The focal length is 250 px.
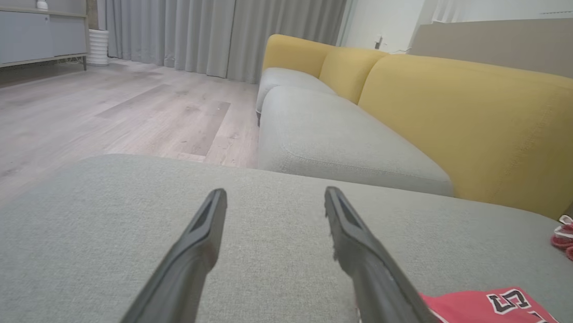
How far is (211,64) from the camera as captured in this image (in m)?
3.635

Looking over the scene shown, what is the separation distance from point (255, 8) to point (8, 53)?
8.892 ft

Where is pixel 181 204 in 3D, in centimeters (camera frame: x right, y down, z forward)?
(-14.1, 5.7, 33.0)

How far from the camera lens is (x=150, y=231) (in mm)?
275

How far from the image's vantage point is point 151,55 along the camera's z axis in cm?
350.0

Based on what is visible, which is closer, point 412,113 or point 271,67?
point 412,113

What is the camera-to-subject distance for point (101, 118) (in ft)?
4.871

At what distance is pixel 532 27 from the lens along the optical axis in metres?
1.005

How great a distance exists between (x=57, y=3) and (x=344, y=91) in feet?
9.687

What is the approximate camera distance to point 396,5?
2147 millimetres

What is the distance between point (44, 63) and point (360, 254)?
3.556 meters

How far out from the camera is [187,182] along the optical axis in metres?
0.385

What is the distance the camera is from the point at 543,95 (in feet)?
2.155

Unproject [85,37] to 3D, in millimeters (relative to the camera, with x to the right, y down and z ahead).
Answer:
(-2014, -1255, 2425)

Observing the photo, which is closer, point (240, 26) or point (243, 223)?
point (243, 223)

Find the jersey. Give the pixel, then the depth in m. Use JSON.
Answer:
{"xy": [505, 320], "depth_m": 0.226}

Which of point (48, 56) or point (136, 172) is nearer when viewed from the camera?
point (136, 172)

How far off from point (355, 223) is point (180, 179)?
360 mm
